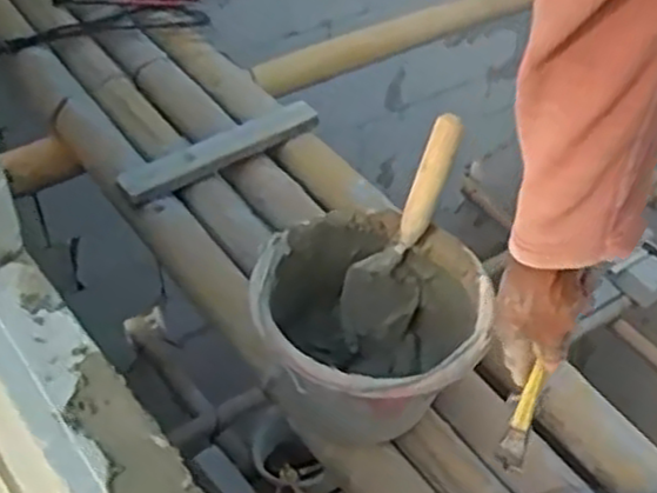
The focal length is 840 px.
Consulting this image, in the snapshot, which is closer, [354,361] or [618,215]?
[618,215]

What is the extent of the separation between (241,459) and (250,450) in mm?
37

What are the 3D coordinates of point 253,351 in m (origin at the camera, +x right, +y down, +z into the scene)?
(-0.090, 0.125, 1.003)

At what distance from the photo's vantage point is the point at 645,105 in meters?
0.45

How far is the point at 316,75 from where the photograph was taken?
1.61 meters

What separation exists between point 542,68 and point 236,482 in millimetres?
1960

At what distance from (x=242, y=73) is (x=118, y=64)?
7.86 inches

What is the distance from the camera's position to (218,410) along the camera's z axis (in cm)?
243.5

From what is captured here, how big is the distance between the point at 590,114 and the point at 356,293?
518mm

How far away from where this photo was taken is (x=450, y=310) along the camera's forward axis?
903mm

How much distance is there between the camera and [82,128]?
1329 millimetres

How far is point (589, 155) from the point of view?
0.47m

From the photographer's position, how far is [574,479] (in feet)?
2.82

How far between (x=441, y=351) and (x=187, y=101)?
0.64 metres

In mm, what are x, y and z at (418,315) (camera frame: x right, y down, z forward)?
(101, 77, 930)

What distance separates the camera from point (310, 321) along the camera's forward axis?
0.93 metres

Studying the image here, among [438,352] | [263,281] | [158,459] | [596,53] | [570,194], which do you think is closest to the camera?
[596,53]

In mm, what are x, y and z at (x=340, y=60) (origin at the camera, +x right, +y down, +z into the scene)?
(24, -354, 1644)

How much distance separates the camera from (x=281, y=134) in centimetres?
121.9

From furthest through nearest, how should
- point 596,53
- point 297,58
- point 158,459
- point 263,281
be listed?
1. point 297,58
2. point 263,281
3. point 158,459
4. point 596,53

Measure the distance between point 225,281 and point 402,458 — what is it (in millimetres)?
346

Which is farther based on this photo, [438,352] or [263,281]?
[438,352]

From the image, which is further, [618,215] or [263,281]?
[263,281]
